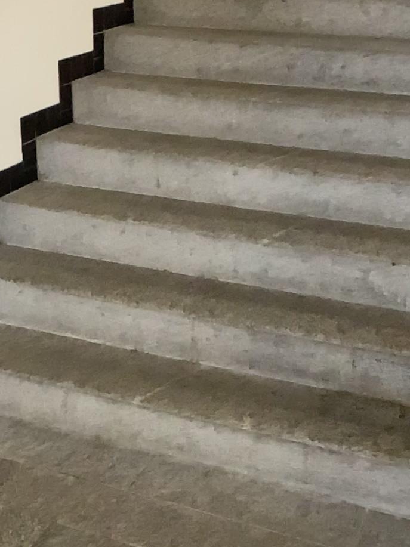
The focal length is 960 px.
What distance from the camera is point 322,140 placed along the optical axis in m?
3.44

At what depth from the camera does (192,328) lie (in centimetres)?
292

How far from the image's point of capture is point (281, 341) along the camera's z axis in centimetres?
285

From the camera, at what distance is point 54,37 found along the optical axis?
3673mm

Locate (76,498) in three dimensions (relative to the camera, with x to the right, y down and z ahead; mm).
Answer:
(-340, 595, 2508)

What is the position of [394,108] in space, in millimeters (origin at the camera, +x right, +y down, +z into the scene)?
(679, -592, 3498)

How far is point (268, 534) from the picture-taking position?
240 cm

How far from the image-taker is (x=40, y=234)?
326 cm

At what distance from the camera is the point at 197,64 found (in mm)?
3834

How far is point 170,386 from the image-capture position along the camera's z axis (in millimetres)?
2790

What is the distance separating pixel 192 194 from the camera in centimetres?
332

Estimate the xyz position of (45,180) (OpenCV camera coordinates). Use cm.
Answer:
(-60, -35, 353)

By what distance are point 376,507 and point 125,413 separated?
0.73 metres
